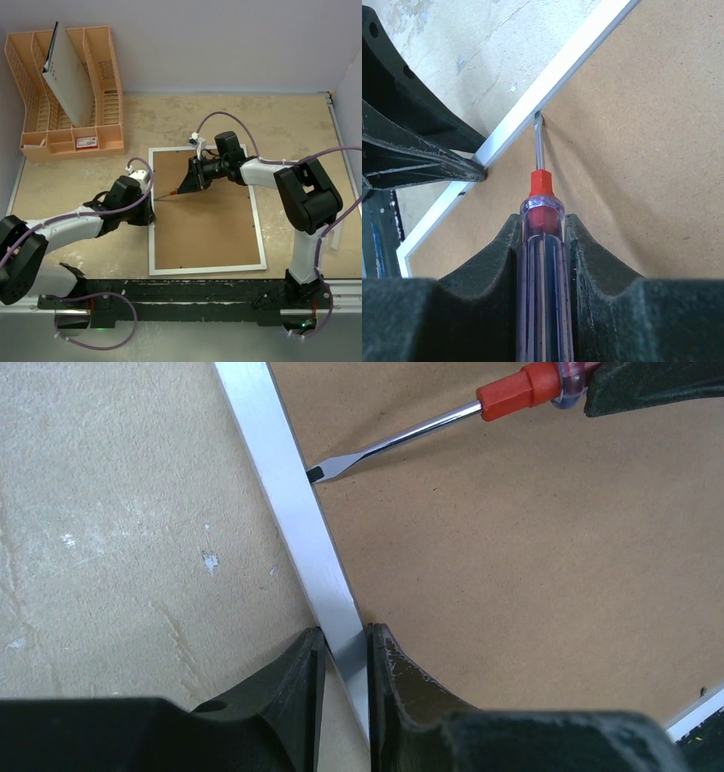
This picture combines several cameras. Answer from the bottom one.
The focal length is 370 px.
Q: I want to know the distance between the gripper fingertips and the screwdriver seen at <452, 417>.
A: I estimate 8.9 cm.
